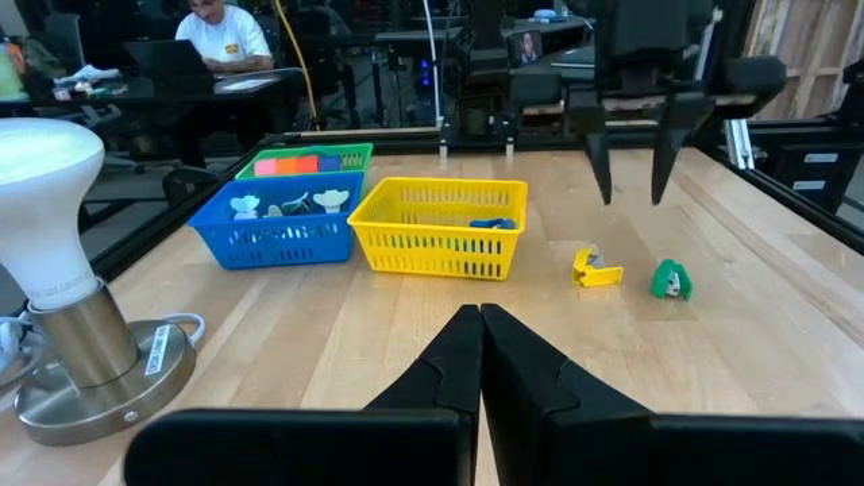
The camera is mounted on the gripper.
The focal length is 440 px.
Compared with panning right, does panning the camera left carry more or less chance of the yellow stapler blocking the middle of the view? less
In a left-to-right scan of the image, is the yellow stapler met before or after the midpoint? after
